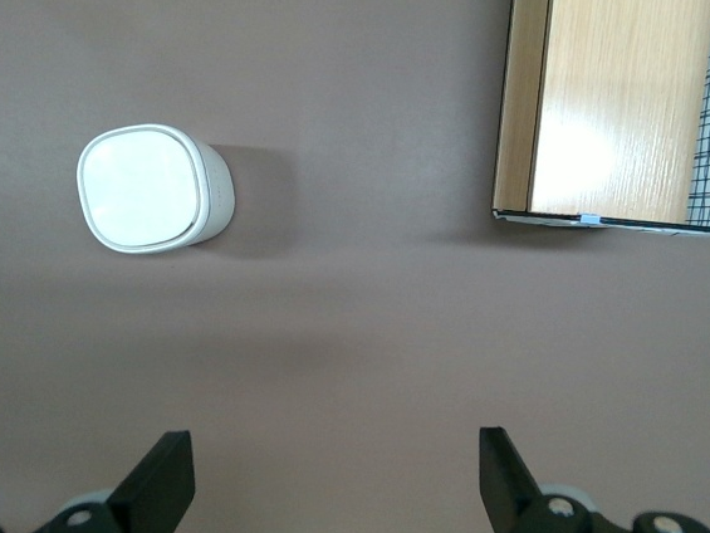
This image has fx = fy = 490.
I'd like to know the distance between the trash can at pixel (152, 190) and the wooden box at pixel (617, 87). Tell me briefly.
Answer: 47.8 centimeters or so.
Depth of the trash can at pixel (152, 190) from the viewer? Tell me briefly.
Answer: Estimated at 51.3 centimeters.
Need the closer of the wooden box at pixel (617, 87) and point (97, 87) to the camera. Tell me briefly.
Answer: the wooden box at pixel (617, 87)
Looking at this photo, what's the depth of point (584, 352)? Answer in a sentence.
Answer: It's roughly 64.6 centimeters from the lens.
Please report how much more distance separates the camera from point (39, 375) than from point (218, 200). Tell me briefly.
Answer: 12.5 centimeters farther.
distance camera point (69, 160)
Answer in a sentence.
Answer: It's about 64.2 centimeters away.
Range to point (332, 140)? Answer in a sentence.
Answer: The camera is 62.4 centimeters from point (332, 140).
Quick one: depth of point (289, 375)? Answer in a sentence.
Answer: It's roughly 66.7 centimeters from the lens.
